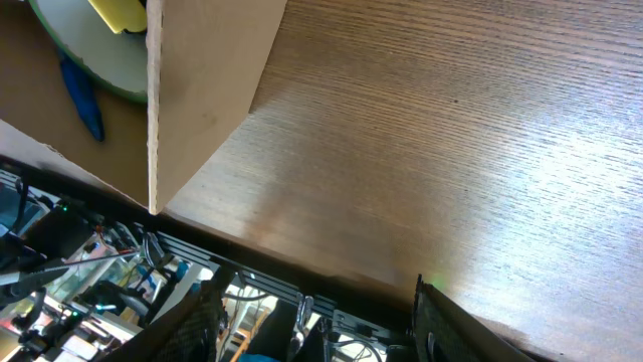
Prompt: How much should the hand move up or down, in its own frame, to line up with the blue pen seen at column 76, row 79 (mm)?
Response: Up 46 millimetres.

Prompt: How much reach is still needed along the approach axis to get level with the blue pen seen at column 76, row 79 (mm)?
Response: 126 millimetres.

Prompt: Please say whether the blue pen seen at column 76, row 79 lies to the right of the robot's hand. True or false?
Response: False.

